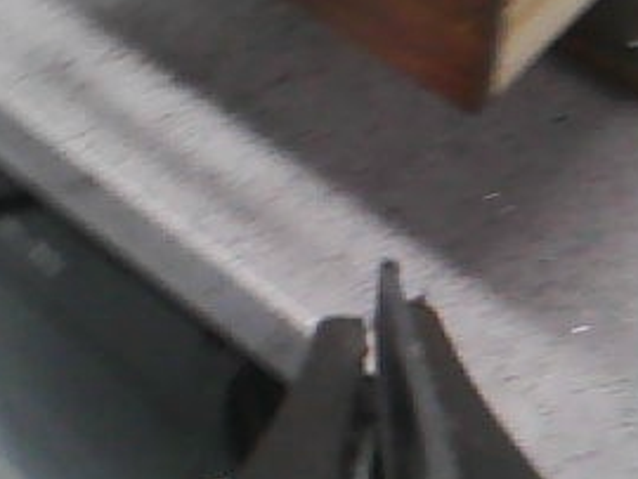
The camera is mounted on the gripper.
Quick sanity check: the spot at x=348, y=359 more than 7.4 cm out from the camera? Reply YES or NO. YES
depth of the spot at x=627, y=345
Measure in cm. The depth is 41.4 cm.
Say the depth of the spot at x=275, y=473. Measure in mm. The camera is 86 mm from the spot at x=275, y=473.
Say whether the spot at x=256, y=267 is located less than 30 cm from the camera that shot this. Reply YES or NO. NO
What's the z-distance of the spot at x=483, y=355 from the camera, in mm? It's 411 mm away.
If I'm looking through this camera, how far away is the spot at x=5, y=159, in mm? Depth: 523 mm.
